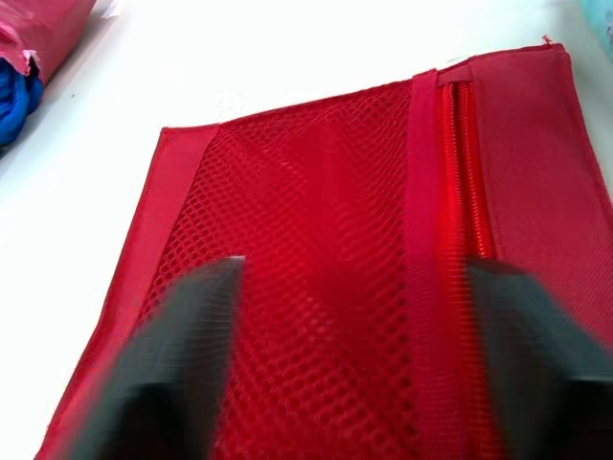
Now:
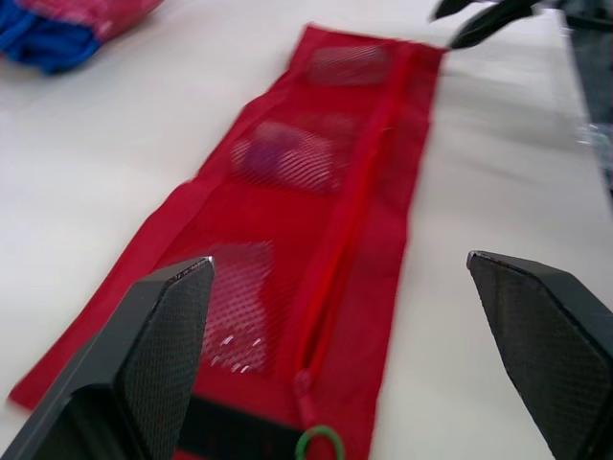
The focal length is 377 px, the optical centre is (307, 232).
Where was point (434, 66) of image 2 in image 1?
out of view
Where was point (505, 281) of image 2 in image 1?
on the gripper
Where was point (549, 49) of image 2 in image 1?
out of view
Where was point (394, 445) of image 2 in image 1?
out of view
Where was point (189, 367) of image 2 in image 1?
on the gripper
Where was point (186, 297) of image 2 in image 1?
on the gripper
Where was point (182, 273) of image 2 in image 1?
on the gripper
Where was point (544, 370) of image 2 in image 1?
on the gripper
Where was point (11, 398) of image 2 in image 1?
out of view
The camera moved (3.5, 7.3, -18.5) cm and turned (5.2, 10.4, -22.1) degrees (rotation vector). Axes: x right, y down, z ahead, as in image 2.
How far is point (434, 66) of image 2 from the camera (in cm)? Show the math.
Same point in image 1: out of view, so can't triangulate
Estimated depth ≈ 41.3 cm
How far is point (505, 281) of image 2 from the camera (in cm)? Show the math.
Same point in image 1: it moves with the camera, so can't triangulate
Estimated depth ≈ 8.4 cm
